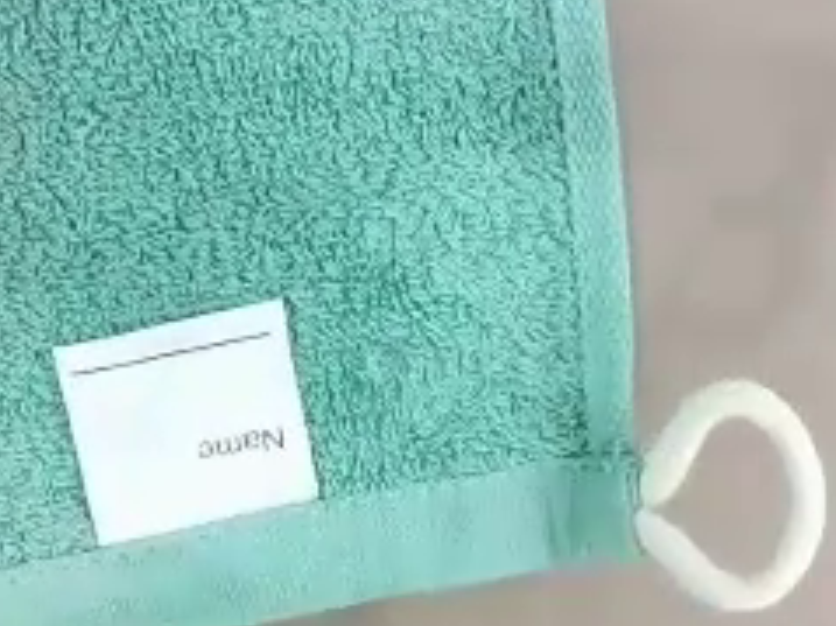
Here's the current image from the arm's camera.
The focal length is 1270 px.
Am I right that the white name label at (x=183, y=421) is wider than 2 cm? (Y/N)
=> Y
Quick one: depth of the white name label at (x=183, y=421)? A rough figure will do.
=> 18 cm
